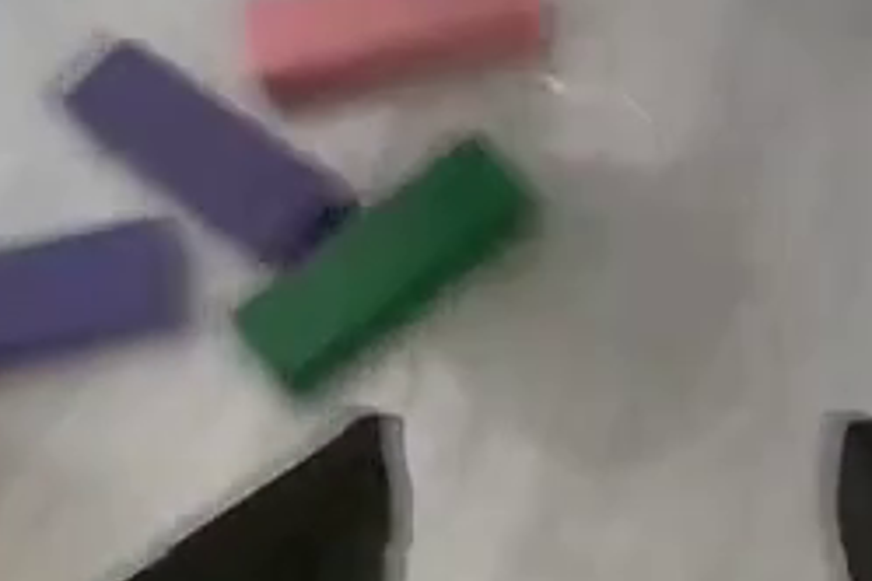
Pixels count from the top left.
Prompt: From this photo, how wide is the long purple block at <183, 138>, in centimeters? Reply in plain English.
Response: In reality, the long purple block at <183, 138> is 3 centimeters wide.

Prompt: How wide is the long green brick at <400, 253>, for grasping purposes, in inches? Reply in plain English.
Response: The breadth of the long green brick at <400, 253> is about 1 inch.

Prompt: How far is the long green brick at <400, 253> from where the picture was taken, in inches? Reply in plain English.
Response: Measured from the camera, the long green brick at <400, 253> is 10 inches away.

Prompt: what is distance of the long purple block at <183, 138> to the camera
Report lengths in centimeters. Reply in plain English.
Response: The camera sees the long purple block at <183, 138> at a depth of 28 centimeters.

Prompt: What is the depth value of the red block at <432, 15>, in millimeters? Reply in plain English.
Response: Relative to the camera, the red block at <432, 15> sits at a depth of 287 millimeters.

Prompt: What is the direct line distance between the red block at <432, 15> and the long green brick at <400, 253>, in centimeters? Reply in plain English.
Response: Taking depth into account, the red block at <432, 15> and the long green brick at <400, 253> are 7 centimeters apart.

